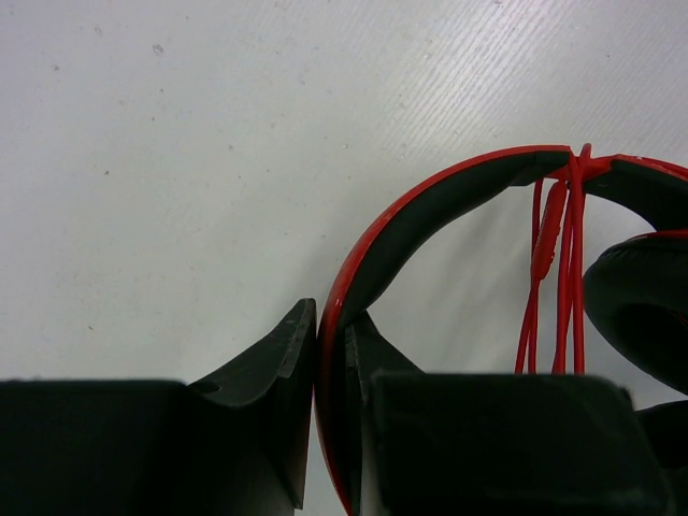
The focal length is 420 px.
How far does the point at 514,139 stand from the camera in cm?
27.0

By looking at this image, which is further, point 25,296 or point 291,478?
point 25,296

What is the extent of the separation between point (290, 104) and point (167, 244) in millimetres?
142

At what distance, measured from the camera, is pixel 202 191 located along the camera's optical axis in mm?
308

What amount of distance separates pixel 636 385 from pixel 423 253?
0.584 feet

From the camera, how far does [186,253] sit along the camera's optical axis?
1.053 feet

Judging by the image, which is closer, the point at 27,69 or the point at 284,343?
the point at 284,343

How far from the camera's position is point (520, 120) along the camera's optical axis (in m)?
0.267

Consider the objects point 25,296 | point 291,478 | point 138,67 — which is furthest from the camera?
point 25,296

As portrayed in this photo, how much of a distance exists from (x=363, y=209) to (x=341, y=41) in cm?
11.0

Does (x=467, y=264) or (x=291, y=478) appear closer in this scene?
(x=291, y=478)

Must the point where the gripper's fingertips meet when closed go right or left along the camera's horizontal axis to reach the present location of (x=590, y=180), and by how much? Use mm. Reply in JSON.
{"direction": "right", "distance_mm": 100}

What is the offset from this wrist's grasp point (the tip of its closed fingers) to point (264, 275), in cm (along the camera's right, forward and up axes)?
(-5.6, 16.6, 0.7)

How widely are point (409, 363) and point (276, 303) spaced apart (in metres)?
0.240

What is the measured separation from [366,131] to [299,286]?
0.120 metres

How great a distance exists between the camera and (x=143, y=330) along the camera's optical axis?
34.2 centimetres

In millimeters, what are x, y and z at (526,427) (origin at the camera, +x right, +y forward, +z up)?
(14, 32, -12)

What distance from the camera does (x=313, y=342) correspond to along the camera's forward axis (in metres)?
0.129

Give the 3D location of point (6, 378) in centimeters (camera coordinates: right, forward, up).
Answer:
(-30.6, 37.3, -10.4)

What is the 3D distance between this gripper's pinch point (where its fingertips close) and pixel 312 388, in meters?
0.030

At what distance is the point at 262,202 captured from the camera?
0.995 ft

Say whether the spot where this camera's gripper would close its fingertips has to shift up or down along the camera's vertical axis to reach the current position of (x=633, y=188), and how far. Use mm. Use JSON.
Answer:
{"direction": "up", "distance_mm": 45}

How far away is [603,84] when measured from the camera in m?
0.255

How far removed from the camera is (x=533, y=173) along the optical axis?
148 millimetres

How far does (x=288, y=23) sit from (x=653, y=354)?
27.7 cm

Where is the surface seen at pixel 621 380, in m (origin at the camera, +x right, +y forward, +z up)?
(0.194, 0.294, -0.082)

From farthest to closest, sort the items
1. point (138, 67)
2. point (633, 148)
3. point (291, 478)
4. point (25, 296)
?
point (25, 296)
point (138, 67)
point (633, 148)
point (291, 478)
